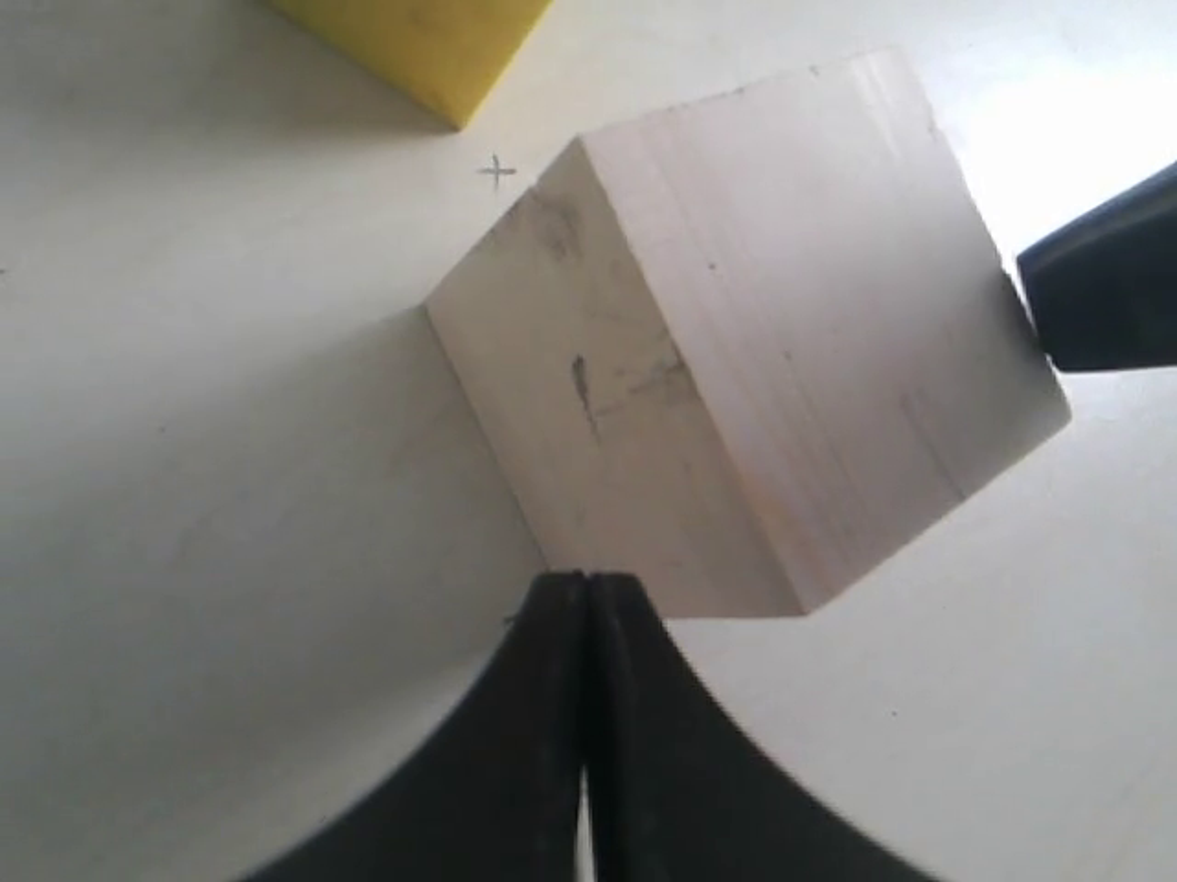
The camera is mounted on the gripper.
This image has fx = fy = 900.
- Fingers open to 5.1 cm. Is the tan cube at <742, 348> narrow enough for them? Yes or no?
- no
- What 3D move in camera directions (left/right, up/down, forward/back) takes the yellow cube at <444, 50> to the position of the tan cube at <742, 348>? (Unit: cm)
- 5 cm to the right, 7 cm down and 7 cm back
